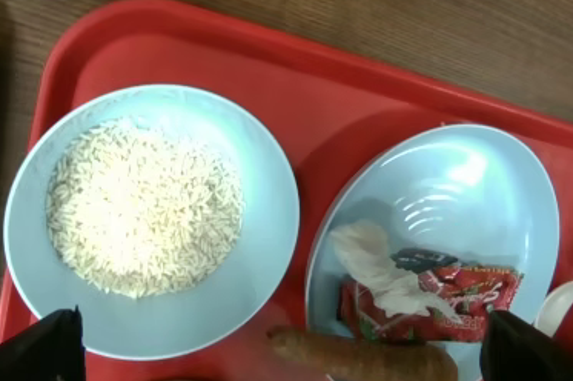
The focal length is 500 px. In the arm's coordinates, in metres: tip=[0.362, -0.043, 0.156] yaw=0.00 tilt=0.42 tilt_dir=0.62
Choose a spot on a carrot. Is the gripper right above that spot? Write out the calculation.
Carrot: at (410, 372)
Spot straight below the gripper: (172, 165)
Error right in the image ≈ 0.125 m
Error up in the image ≈ -0.124 m
Image right, in the arm's axes = (cos(yaw), sin(yaw)) = (cos(0.00), sin(0.00)) = (1.000, 0.000)
Image up, in the arm's axes = (-sin(yaw), cos(yaw)) = (0.000, 1.000)
Move = error right * image right + error up * image up = 0.125 * (1.000, 0.000) + (-0.124) * (0.000, 1.000) = (0.125, -0.124) m
New position = tip + move = (0.362, -0.043) + (0.125, -0.124) = (0.487, -0.167) m
Length of the move = sqrt(0.125^2 + (-0.124)^2) = 0.176 m
Lined up (within 0.02 m)? 0.176 >= 0.02, so no
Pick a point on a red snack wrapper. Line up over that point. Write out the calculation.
Red snack wrapper: at (478, 288)
Spot straight below the gripper: (172, 165)
Error right in the image ≈ 0.192 m
Error up in the image ≈ -0.095 m
Image right, in the arm's axes = (cos(yaw), sin(yaw)) = (cos(0.00), sin(0.00)) = (1.000, 0.000)
Image up, in the arm's axes = (-sin(yaw), cos(yaw)) = (0.000, 1.000)
Move = error right * image right + error up * image up = 0.192 * (1.000, 0.000) + (-0.095) * (0.000, 1.000) = (0.192, -0.095) m
New position = tip + move = (0.362, -0.043) + (0.192, -0.095) = (0.554, -0.138) m
Length of the move = sqrt(0.192^2 + (-0.095)^2) = 0.214 m
Lined up already (within 0.02 m)? 0.214 >= 0.02, so no
